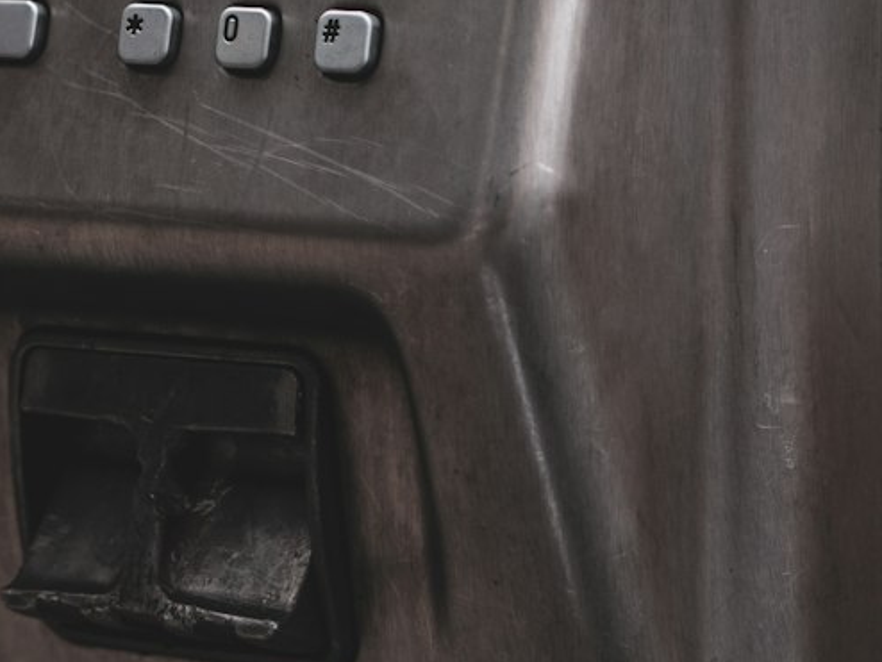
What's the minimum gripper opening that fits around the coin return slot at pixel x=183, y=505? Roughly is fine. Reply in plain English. From the image, the width of the coin return slot at pixel x=183, y=505 is estimated at 3 in.
